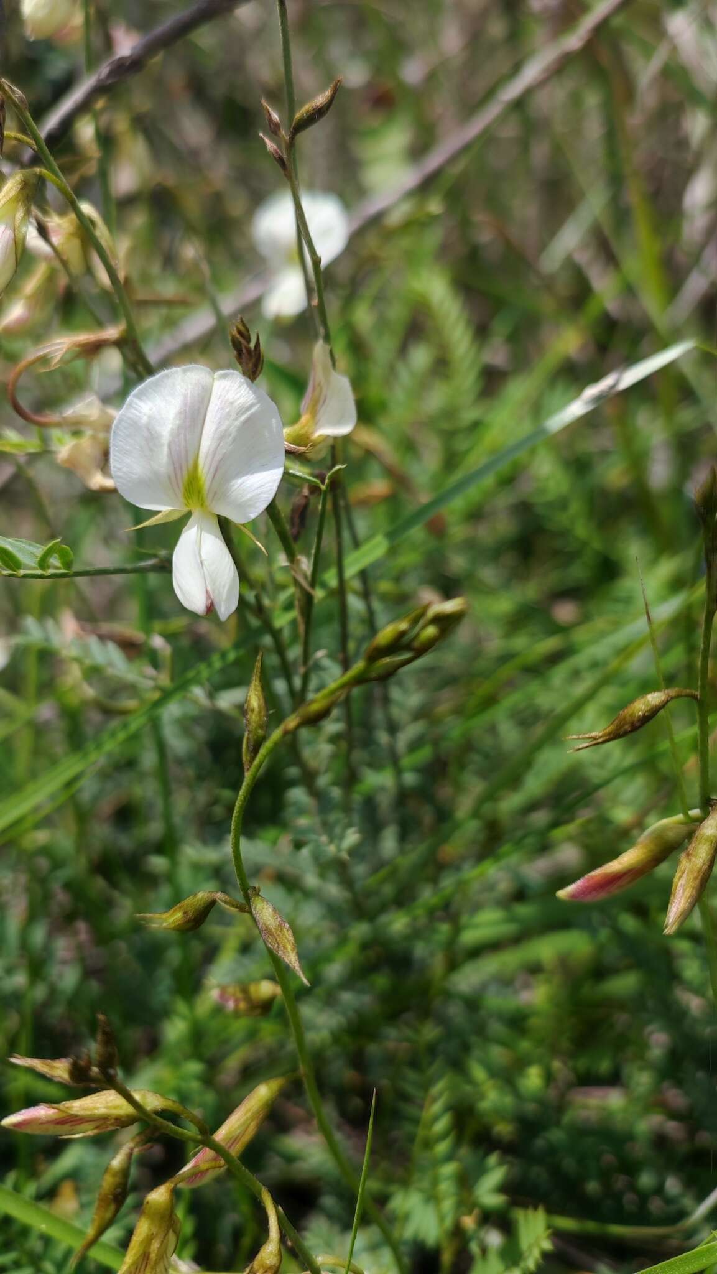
The white flower @ (199, 468) — how wide is it in reality? In mm, please.
=> 16 millimetres
How long is the pink-tinged pod @ (632, 861), measured along its longest visible side? In mm, please.
=> 14 millimetres
Estimate the distance between the camera and the flower banner petal @ (160, 436). In mm, please.
=> 147 millimetres
